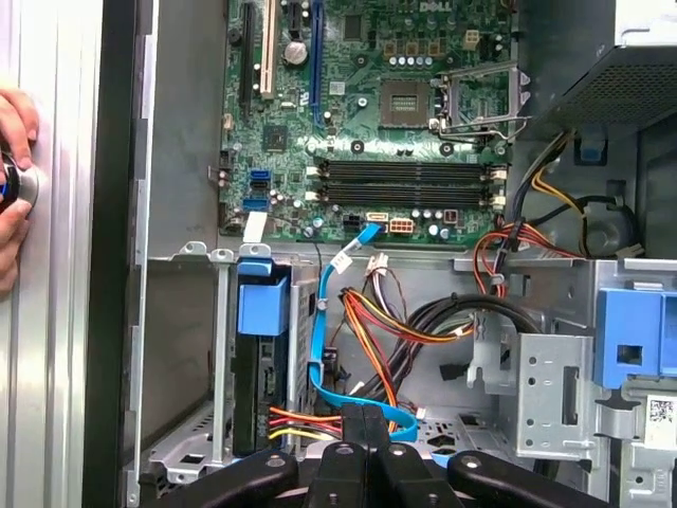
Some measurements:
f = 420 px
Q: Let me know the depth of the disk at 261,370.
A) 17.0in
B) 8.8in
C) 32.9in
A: B
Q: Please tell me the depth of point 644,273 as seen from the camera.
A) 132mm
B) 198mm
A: B
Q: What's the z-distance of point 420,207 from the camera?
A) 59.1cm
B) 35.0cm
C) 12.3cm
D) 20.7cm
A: B
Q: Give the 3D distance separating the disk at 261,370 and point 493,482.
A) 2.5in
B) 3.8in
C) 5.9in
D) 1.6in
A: C
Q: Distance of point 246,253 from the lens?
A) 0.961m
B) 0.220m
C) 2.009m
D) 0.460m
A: B
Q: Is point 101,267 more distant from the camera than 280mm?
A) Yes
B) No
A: B
